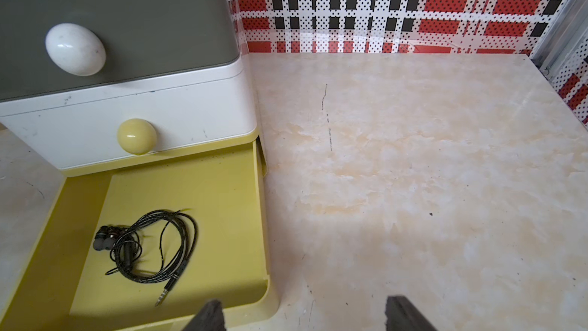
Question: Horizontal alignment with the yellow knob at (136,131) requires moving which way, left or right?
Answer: left

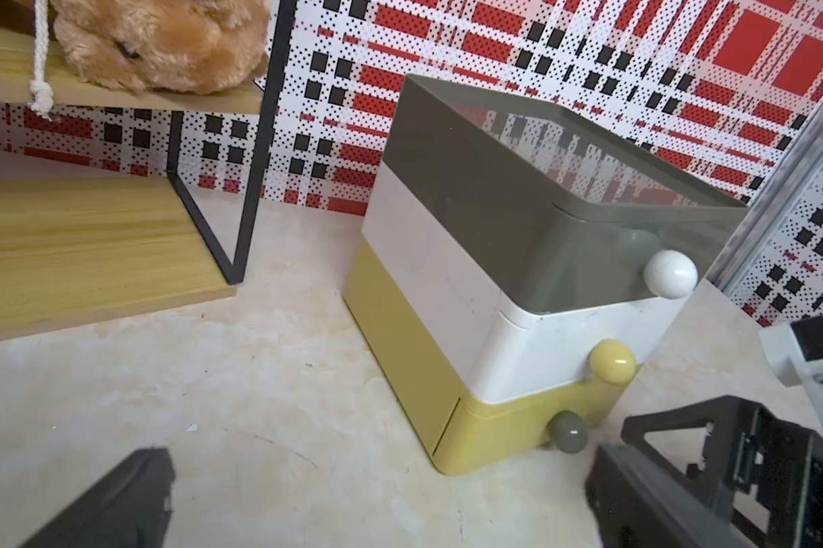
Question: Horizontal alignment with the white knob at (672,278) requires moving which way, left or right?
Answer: right

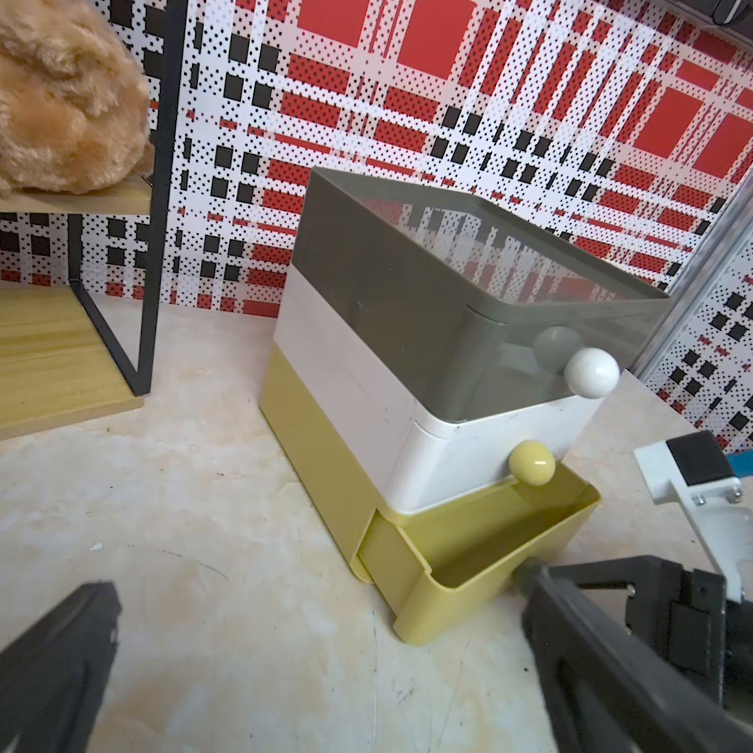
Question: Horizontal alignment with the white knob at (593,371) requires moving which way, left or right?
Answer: right

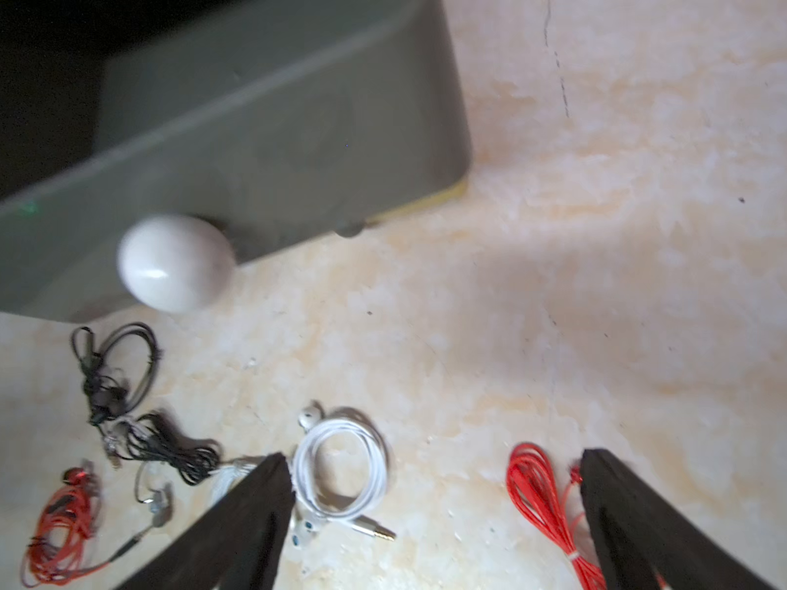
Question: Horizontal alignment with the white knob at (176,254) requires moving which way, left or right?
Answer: left

